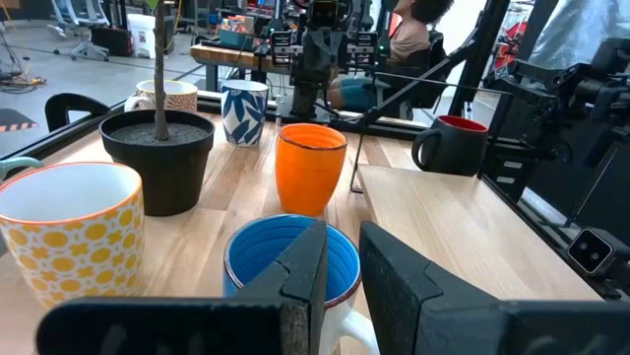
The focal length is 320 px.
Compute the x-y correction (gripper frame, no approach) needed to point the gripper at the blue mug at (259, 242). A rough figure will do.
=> 0.05 meters to the left; 0.07 meters down
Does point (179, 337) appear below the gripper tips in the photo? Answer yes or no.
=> yes
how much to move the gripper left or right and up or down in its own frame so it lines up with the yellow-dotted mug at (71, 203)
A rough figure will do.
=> 0.20 meters to the left; 0.04 meters down
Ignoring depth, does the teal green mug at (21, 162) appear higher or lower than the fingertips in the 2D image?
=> higher
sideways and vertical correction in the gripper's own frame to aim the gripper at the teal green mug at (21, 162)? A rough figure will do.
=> 0.29 meters to the left; 0.03 meters down
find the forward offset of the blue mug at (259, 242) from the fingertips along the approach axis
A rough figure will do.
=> ~0.11 meters
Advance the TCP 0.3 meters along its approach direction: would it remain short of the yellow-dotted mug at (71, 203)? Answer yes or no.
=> no
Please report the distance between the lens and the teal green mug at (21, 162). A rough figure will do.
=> ~0.29 meters
